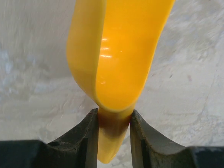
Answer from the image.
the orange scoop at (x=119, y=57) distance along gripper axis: 1.1 inches.
